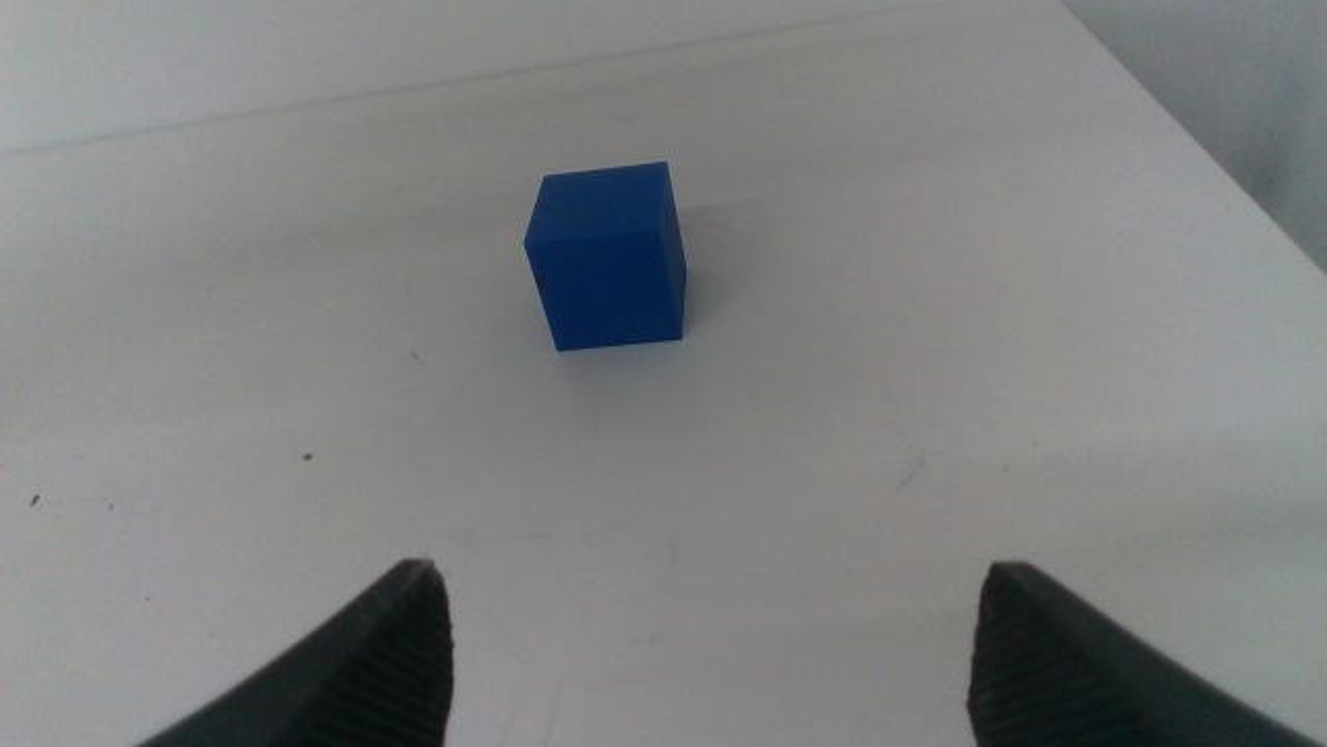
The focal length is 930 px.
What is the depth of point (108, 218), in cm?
54.8
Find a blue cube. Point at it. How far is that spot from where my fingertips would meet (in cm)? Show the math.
Where the fingertips would meet: at (707, 631), depth ≈ 11.9 cm
Blue cube: at (602, 237), depth ≈ 33.2 cm
Ahead = object depth − fingertip depth = 33.2 − 11.9 = 21.3 cm
Right of the fingertips ≈ -2.4 cm
Down from the fingertips ≈ -8.2 cm
Straight-line distance = √(ahead² + right² + down²) = √(21.3² + (-2.4)² + (-8.2)²) = 22.9 cm
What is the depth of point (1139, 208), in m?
0.37
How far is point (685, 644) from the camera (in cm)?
25.3
